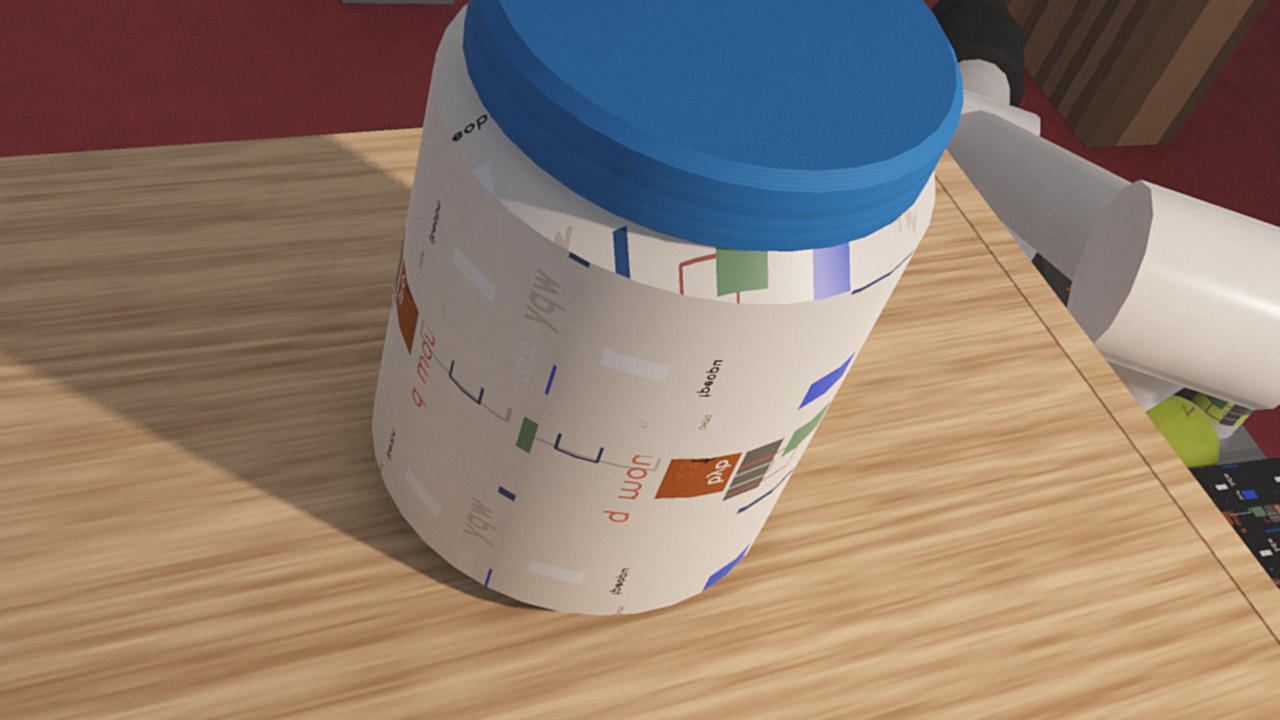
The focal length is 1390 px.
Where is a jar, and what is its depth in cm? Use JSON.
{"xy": [645, 276], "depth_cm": 18.8}
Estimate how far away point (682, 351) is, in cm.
19.7
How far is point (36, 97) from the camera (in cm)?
186.5
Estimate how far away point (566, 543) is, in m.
0.233
